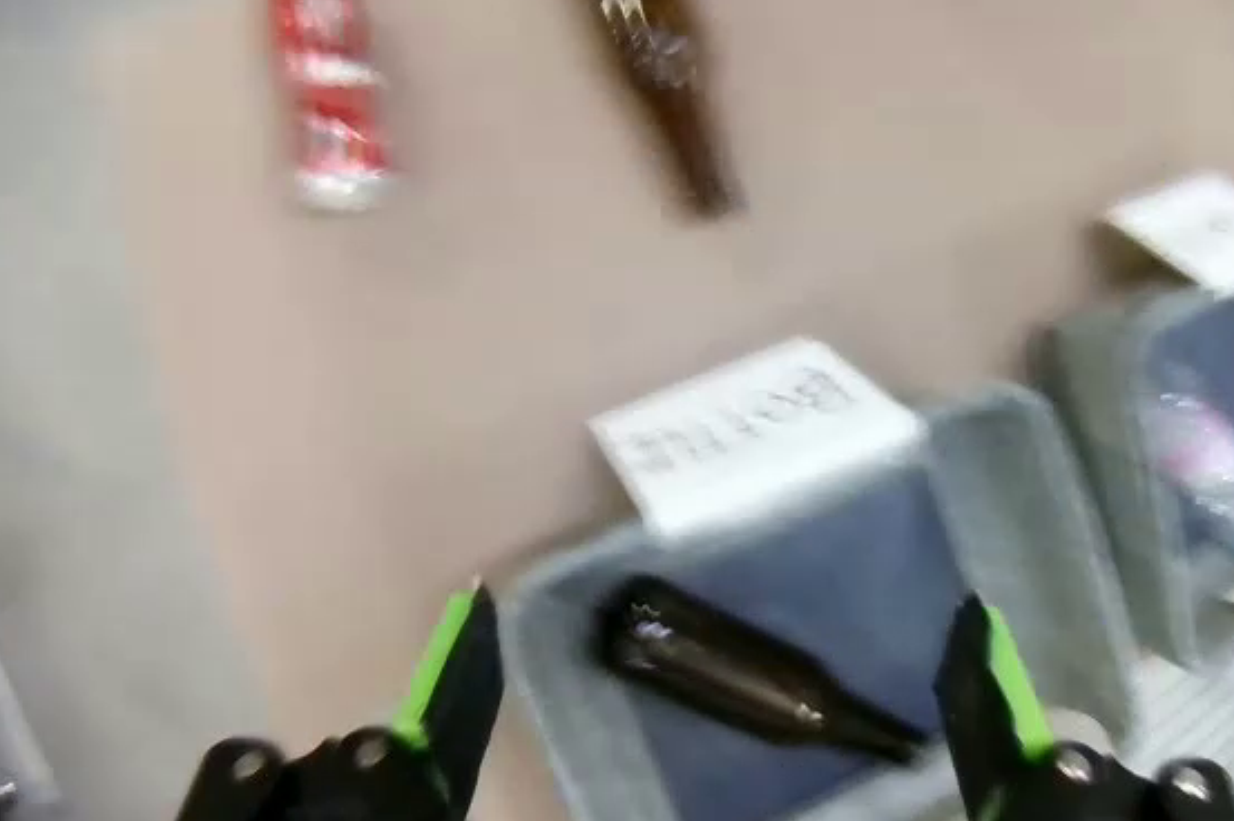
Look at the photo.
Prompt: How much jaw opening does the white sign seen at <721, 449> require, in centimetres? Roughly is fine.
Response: Probably around 12 centimetres.

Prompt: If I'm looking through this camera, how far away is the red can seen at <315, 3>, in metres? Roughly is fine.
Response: Its depth is about 0.35 metres.

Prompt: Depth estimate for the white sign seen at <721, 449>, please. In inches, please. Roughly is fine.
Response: About 13 inches from the camera.

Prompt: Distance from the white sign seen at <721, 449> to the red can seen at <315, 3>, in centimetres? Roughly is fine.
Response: ~30 centimetres

